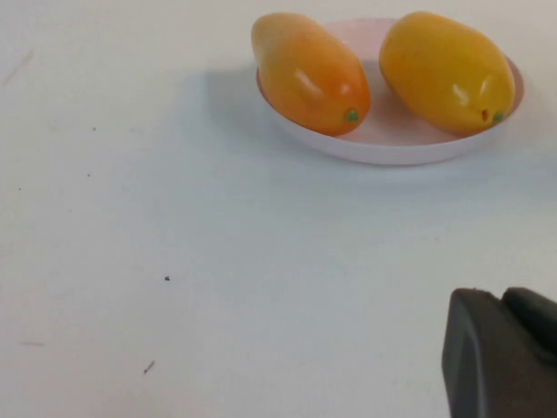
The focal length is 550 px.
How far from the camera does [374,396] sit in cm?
23.1

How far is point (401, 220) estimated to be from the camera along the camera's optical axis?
31.2cm

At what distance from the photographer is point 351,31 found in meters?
0.464

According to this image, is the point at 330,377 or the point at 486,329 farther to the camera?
the point at 330,377

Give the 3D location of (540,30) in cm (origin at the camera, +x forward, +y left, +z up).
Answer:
(49.7, -23.2, 15.8)

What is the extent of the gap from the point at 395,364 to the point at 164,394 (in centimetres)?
10.0

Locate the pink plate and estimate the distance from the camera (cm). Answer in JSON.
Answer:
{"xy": [384, 147], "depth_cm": 33.1}

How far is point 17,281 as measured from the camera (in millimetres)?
282

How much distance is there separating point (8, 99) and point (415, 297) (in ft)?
1.082

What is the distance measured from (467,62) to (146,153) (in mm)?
208

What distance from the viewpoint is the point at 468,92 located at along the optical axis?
0.332 m

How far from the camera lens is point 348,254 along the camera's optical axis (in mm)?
293

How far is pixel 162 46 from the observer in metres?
0.482

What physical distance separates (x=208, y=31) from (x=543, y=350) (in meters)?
0.467

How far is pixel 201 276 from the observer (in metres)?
0.283

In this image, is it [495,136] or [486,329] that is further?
[495,136]

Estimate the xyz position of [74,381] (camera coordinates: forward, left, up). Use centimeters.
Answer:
(23.9, 8.8, -7.4)

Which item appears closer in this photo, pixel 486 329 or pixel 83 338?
pixel 486 329
